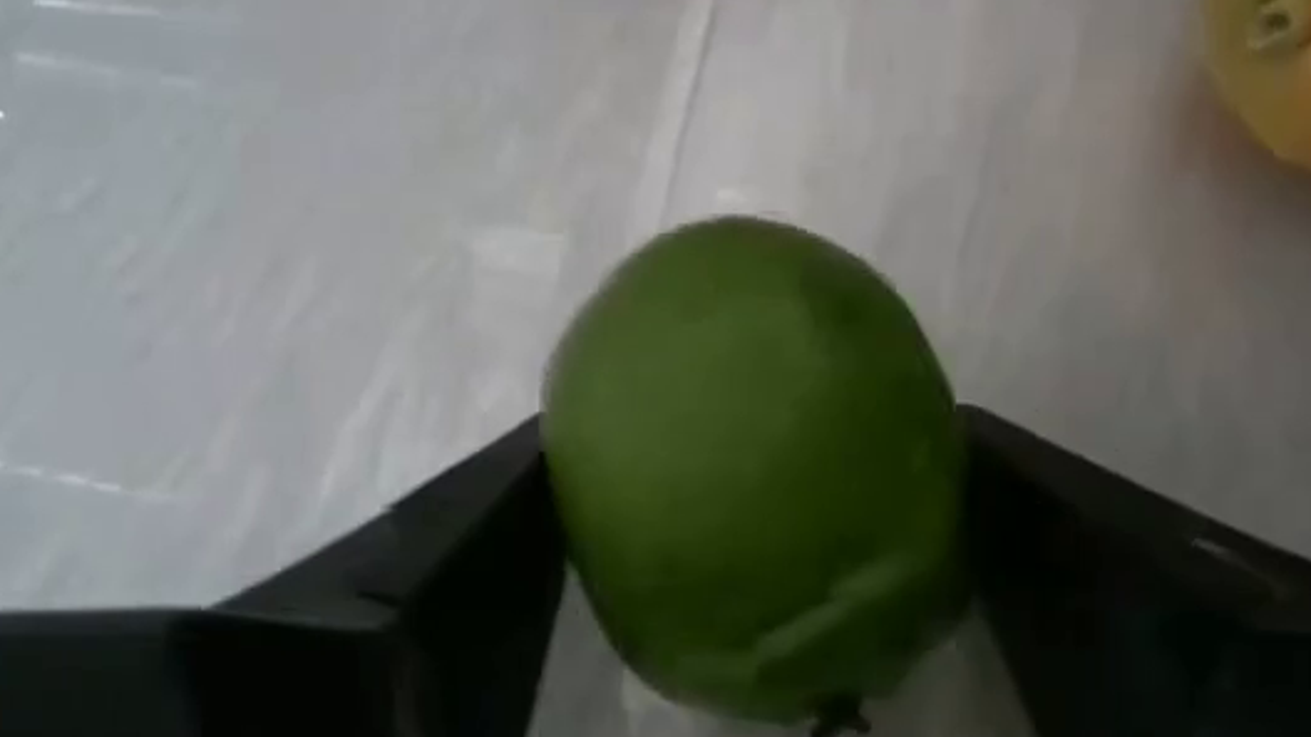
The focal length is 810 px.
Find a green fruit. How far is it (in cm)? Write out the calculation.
Location: (751, 465)
Edge pixels: (561, 519), (963, 439)
Apparent size = sqrt((963 - 561)^2 + (519 - 439)^2) = 410 px
Actual size: about 4.4 cm
Depth = focal length * actual size / apparent size = 810 * 4.4 / 410 = 8.7 cm
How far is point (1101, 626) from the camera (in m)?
0.071
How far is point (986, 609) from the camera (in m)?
0.095
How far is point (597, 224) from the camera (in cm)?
12.3
